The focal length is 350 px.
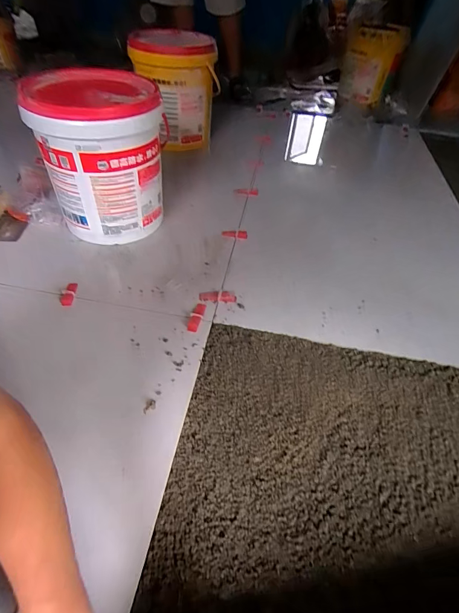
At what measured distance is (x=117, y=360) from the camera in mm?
704

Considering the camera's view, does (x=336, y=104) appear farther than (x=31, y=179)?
Yes

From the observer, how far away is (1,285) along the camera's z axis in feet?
2.684

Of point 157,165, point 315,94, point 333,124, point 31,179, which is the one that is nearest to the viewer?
point 157,165

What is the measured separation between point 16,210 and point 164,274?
45.4 cm

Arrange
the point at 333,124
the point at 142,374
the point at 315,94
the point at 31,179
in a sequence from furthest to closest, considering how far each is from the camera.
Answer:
the point at 315,94 > the point at 333,124 > the point at 31,179 > the point at 142,374

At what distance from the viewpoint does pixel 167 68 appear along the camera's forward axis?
3.757ft

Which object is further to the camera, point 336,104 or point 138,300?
point 336,104

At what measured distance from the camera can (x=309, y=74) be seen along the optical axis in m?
2.335

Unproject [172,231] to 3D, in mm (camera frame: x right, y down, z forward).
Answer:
(-163, -214, 989)

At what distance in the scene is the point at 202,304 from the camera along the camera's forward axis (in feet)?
2.691

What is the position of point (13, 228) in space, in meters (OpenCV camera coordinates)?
(-0.584, -0.212, 0.940)

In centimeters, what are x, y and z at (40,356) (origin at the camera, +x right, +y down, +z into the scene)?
(-37.4, 10.0, 68.9)

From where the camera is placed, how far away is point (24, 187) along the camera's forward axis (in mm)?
1017

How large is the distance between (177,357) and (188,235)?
1.293ft

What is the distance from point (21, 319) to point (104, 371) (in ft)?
0.778

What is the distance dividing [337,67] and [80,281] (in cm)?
230.5

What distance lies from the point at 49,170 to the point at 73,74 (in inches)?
10.89

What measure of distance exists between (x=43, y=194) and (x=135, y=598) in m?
0.986

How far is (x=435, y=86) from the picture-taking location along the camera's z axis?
1.866 metres

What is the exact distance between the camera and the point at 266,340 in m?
0.764

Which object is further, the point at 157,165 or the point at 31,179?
the point at 31,179

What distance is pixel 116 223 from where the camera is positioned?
2.951 ft
